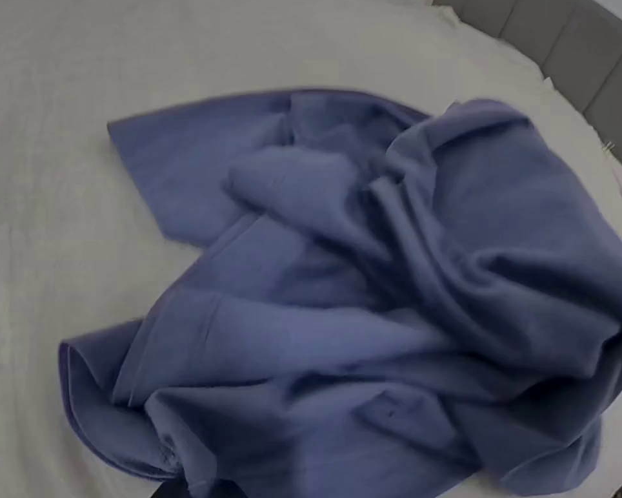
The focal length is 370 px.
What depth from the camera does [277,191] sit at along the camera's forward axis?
18.2 cm

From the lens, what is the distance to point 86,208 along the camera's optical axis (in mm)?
155

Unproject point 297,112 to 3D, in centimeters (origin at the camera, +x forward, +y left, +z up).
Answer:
(24.6, 0.5, 9.4)

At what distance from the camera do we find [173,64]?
0.265 m

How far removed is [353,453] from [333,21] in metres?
0.516

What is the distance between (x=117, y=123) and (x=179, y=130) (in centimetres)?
3.9

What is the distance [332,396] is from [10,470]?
129 mm

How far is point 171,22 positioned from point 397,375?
1.266 feet

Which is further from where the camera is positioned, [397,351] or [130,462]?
[397,351]

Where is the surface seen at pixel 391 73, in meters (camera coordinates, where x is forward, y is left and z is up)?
(0.382, -0.098, 0.192)

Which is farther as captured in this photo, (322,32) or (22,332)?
(322,32)

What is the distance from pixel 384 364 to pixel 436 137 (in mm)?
133

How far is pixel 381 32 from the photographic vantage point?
49.3 centimetres

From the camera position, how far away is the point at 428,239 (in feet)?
0.592

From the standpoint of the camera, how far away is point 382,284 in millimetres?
182

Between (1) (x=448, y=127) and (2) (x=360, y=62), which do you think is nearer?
(1) (x=448, y=127)

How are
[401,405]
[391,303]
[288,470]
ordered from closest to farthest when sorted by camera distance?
1. [288,470]
2. [401,405]
3. [391,303]

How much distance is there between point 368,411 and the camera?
0.494 feet

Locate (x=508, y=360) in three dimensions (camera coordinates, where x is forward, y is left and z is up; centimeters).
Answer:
(16.4, -10.1, -4.8)

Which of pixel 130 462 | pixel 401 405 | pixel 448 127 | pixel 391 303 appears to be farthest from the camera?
pixel 448 127

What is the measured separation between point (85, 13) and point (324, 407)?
1.519ft

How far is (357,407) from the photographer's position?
14.8cm

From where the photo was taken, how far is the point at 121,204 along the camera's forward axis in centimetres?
16.4
